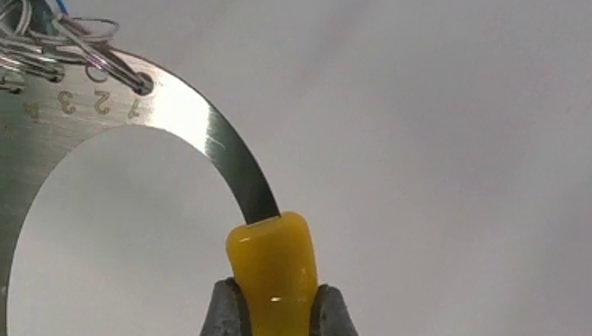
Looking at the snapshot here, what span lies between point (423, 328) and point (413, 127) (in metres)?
0.106

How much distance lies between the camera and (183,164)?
0.908 ft

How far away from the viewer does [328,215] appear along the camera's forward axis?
31.1 cm

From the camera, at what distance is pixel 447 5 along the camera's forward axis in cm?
31.6

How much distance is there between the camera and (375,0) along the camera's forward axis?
300 millimetres

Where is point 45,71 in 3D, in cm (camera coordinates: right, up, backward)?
(-4.6, 1.8, -12.8)

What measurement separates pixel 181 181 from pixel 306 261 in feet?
0.494

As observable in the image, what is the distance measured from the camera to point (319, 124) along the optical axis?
300 mm

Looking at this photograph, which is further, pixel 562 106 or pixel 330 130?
pixel 562 106

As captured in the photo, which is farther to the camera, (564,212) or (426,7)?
(564,212)

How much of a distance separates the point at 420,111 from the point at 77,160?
154mm

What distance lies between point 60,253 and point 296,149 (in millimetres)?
106

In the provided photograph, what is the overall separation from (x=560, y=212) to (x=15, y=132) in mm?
315

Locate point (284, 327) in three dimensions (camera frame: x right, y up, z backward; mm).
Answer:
(-2, -26, -112)

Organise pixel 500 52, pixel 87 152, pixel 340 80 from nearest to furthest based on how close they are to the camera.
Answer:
pixel 87 152 < pixel 340 80 < pixel 500 52

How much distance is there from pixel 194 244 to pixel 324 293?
16.1 centimetres

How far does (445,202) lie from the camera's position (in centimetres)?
33.8

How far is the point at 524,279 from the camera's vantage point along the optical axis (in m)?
0.373

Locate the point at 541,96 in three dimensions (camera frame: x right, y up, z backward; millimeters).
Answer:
(124, 36, -352)

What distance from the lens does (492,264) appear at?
36.1 centimetres

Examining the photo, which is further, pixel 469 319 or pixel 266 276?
pixel 469 319

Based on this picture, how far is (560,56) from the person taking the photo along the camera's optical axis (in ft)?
1.153

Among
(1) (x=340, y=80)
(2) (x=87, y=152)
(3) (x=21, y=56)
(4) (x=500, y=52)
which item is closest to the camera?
(3) (x=21, y=56)
